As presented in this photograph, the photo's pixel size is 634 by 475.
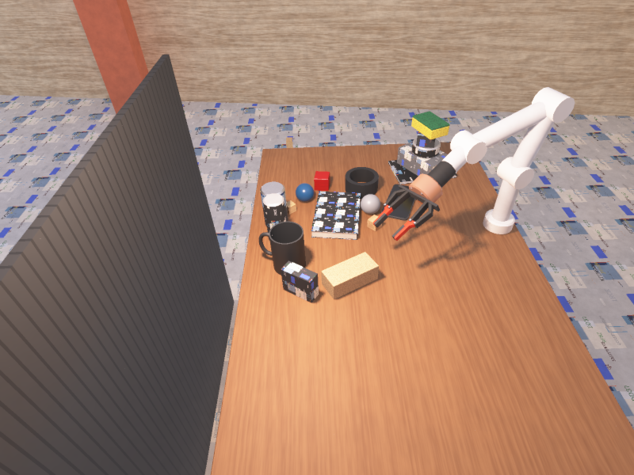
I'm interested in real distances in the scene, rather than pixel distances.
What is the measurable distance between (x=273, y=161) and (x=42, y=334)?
92.1 centimetres

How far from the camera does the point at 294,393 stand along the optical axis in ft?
2.61

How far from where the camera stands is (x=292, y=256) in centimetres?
97.7

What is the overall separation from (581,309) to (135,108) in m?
2.07

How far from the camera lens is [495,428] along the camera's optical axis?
0.73m

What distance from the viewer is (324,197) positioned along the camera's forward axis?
1.22 meters

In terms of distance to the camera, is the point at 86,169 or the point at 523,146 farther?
the point at 523,146

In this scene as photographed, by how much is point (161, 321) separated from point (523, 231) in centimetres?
208.1

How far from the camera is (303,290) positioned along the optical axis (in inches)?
37.23

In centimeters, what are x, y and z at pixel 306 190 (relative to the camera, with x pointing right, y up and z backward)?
(-3.1, 13.8, -120.9)

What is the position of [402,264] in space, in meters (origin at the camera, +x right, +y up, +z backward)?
(0.215, -0.067, -1.042)

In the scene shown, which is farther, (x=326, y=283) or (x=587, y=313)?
(x=587, y=313)

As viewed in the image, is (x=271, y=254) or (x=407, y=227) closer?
(x=407, y=227)

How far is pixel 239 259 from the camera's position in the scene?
2.31 metres

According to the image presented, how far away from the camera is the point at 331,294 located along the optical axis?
0.96 meters

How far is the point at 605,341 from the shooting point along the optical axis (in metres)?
1.84

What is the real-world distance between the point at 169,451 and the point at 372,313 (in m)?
0.74
